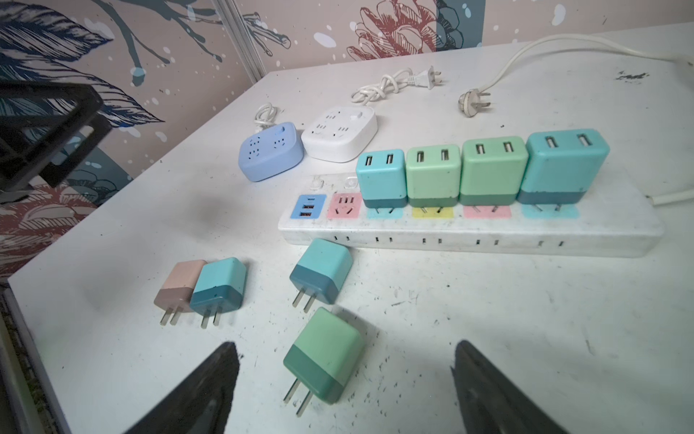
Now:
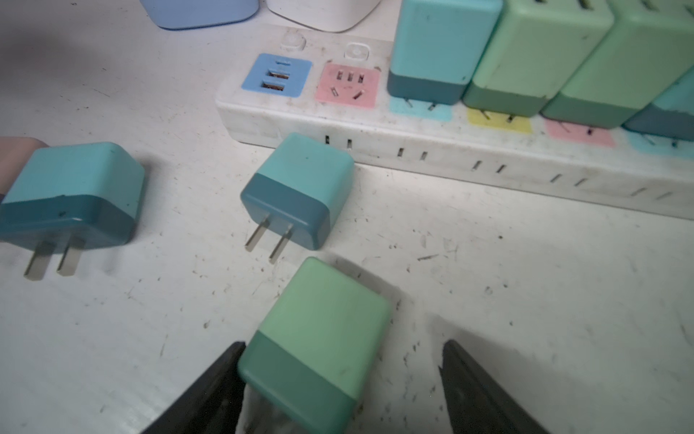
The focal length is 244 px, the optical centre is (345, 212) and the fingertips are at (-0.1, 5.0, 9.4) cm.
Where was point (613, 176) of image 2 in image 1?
[512, 236]
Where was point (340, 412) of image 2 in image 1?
[326, 382]
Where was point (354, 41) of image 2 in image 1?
[350, 176]
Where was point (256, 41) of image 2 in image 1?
[298, 188]
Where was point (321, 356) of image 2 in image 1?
[320, 356]
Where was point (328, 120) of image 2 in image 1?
[333, 228]
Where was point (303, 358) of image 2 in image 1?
[311, 357]
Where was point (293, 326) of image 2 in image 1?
[308, 342]
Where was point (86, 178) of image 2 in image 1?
[224, 277]
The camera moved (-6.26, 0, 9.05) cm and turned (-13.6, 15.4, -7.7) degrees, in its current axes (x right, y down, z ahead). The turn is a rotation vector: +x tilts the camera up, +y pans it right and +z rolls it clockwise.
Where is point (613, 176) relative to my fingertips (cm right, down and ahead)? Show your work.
In image 1: (512, 236)
Lens distortion: small
Corrected for the turn = (512, 236) rotated by (13.6, -15.4, 7.7) degrees = (428, 194)
Disparity in x = 428 − 613 = -185 px
Pixels from centre = 428 − 345 = 83 px
Depth = (focal length × move right − pixels from centre × move ahead) ÷ disparity = (244 × (-6.26) − 83 × 9.05) ÷ (-185) = (-1527.44 − 751.15) ÷ (-185) = -2278.59 ÷ (-185) = 12.3 cm
Right of the camera = (x − centre x) × depth ÷ focal length = (613 − 345) × 12.3 ÷ 244 = 13.5 cm
Down from the camera = (y − centre y) × depth ÷ focal length = (176 − 212) × 12.3 ÷ 244 = -1.8 cm
From the fingertips = (right, down, depth) − fingertips = (13.5, -1.8, 12.3) − (-0.1, 5.0, 9.4) = (13.6, -6.8, 2.9) cm
If I closed now, would that point be between the fingertips? no
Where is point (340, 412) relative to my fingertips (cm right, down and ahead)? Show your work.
In image 1: (326, 382)
Lens distortion: small
Corrected for the turn = (326, 382) rotated by (13.6, -15.4, 7.7) degrees = (245, 307)
Disparity in y = 307 − 412 = -105 px
Pixels from centre = 307 − 212 = 95 px
Depth = (focal length × move down − pixels from centre × move ahead) ÷ disparity = (244 × 0 − 95 × 9.05) ÷ (-105) = (0 − 859.75) ÷ (-105) = -859.75 ÷ (-105) = 8.2 cm
Right of the camera ≈ -0.2 cm
Down from the camera ≈ 6.3 cm
From the fingertips = (right, down, depth) − fingertips = (-0.2, 6.3, 8.2) − (-0.1, 5.0, 9.4) = (-0.1, 1.3, -1.2) cm
If I closed now, would that point be between the fingertips? yes
